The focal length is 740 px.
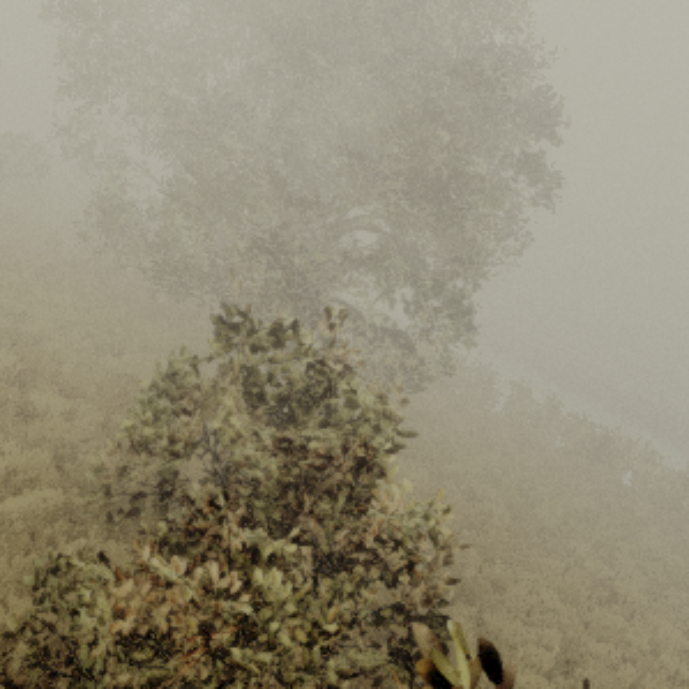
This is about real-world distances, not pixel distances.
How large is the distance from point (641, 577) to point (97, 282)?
15830 mm

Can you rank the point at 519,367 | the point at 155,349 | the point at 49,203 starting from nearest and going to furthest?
the point at 155,349, the point at 49,203, the point at 519,367

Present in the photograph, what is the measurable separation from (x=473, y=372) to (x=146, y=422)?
942 inches

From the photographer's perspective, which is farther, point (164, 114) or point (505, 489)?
point (164, 114)

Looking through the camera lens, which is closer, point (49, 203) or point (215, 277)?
point (215, 277)

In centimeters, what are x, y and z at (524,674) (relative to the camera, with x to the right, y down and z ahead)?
(231, 413, 1009)

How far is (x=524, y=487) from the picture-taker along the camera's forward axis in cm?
1997

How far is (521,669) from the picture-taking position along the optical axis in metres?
10.4

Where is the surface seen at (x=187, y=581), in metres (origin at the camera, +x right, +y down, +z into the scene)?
(-0.98, 1.45, 4.87)

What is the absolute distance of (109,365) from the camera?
14.9 m

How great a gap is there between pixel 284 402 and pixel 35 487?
349 centimetres

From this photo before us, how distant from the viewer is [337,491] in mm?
7490

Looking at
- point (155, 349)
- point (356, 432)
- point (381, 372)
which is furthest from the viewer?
point (381, 372)

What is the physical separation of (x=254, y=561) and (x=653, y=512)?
2079 centimetres

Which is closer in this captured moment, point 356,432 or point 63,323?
point 356,432

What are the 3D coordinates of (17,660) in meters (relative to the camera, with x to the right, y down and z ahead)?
(-2.19, 2.06, 5.28)

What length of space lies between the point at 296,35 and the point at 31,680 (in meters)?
15.0

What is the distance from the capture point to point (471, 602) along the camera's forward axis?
1215 cm

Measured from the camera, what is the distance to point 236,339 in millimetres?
8925

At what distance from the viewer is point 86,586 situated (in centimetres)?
536

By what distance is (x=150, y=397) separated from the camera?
8960 millimetres
